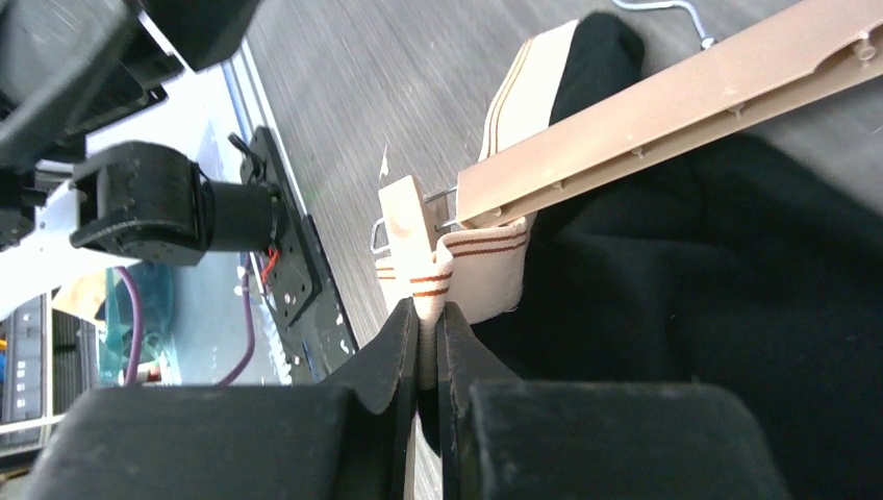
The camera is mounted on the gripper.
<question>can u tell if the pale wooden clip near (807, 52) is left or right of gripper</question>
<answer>right</answer>
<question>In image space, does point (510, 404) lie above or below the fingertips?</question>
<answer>below</answer>
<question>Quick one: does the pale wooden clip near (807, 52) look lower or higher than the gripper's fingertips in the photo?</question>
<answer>higher</answer>
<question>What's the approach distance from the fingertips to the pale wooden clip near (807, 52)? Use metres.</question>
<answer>0.031 m</answer>
